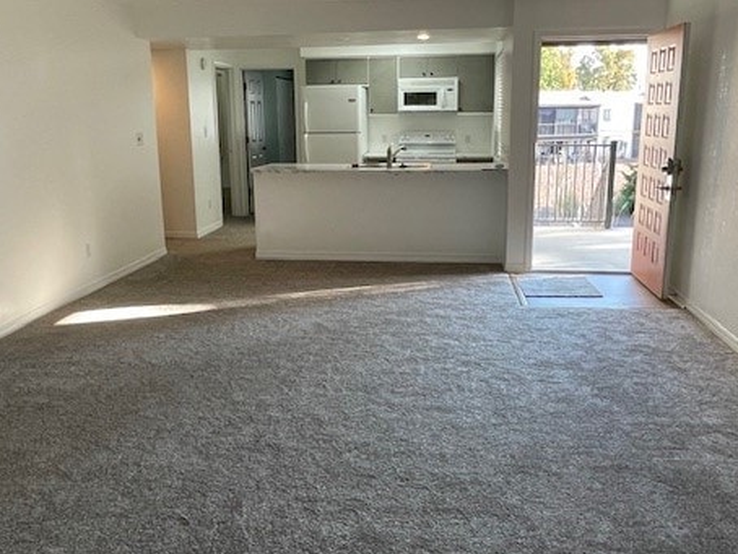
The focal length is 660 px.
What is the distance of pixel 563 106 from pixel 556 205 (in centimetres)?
291

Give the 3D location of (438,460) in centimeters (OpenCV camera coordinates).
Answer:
(28, 74, 270)

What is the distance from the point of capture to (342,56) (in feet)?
28.4

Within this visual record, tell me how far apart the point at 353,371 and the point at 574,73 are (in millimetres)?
14068

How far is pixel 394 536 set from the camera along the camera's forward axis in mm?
2216

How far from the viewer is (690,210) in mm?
4807

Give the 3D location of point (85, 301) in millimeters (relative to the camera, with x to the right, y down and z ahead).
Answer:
(-2233, 191, 5136)

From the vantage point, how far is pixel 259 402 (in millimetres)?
3259

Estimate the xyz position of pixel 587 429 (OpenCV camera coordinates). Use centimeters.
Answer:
(97, 67, 296)

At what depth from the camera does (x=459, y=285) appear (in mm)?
5484

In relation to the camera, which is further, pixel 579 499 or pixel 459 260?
pixel 459 260

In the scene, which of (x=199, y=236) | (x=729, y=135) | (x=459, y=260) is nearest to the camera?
(x=729, y=135)

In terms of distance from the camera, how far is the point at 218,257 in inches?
263

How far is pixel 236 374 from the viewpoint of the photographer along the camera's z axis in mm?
3606

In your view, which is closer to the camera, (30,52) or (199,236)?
(30,52)

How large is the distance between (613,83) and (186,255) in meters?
11.9

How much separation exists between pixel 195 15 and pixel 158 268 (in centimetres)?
235

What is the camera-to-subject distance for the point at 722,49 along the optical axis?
423 centimetres

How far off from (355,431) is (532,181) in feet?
11.4

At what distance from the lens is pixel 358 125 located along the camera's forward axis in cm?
857

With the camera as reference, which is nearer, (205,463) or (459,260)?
(205,463)

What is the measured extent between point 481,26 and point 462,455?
13.2 feet

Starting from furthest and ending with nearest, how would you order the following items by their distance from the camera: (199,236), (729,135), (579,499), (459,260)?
(199,236)
(459,260)
(729,135)
(579,499)
